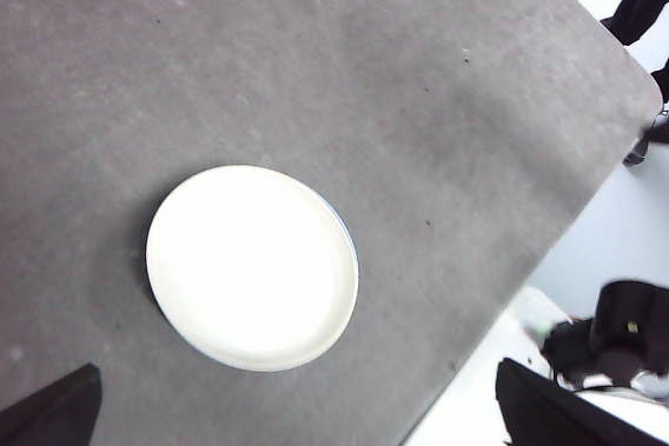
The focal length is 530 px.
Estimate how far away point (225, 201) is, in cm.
52.2
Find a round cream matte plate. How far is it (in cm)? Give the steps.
Location: (251, 259)
Edges: (147, 268), (357, 268)
Apparent size = 357 − 147 = 210 px
True size ≈ 20.0 cm
Depth = focal length × true size ÷ apparent size = 530 × 20.0 ÷ 210 = 50.5 cm
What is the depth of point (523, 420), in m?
0.11
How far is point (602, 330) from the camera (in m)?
0.50
